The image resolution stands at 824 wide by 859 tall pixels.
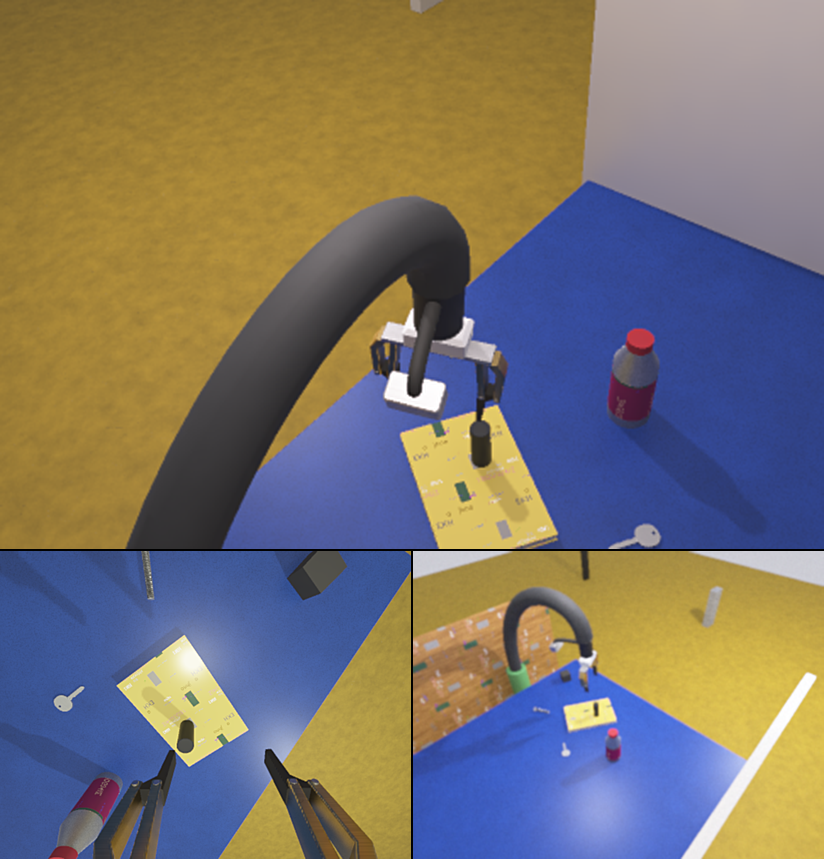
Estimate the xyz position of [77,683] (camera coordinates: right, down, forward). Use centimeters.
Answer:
(-20.2, -3.4, 28.0)

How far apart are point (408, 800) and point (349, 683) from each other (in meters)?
1.37

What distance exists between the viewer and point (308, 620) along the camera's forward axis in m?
0.27

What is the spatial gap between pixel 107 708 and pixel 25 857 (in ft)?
1.40

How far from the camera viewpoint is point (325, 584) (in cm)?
22.0

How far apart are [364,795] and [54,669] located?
86.45 inches

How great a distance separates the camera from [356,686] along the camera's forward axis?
3.886 feet

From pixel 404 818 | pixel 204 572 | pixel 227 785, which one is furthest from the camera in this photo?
pixel 404 818

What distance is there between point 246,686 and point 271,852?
82.20 inches

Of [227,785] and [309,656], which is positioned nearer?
[309,656]

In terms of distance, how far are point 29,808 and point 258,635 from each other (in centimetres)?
54.0

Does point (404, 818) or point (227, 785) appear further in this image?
point (404, 818)

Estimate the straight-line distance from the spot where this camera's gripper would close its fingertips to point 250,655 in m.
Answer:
0.18

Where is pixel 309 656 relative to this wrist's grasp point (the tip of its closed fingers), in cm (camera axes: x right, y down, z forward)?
(15.5, -12.9, 11.6)

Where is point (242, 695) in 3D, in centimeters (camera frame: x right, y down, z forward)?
(6.2, -1.6, 30.3)

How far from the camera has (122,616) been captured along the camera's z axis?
0.829 ft

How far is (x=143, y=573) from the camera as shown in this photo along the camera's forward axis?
0.23 meters

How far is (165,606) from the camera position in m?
0.25

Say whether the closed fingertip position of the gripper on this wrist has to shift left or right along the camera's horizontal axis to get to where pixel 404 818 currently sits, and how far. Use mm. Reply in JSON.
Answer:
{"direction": "right", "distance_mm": 1838}

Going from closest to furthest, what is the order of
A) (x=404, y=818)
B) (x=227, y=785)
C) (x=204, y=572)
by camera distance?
(x=204, y=572) < (x=227, y=785) < (x=404, y=818)

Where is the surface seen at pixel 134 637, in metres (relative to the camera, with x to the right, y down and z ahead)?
(-0.105, -0.100, 0.263)

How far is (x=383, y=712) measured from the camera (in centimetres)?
126.4

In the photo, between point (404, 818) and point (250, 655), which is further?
point (404, 818)

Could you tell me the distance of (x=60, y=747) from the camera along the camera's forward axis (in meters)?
0.32

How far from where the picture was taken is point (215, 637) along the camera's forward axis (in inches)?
10.62

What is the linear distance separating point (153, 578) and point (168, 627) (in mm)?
64

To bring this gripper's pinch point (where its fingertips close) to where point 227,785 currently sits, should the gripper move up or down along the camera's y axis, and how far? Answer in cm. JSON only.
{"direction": "down", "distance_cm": 11.6}
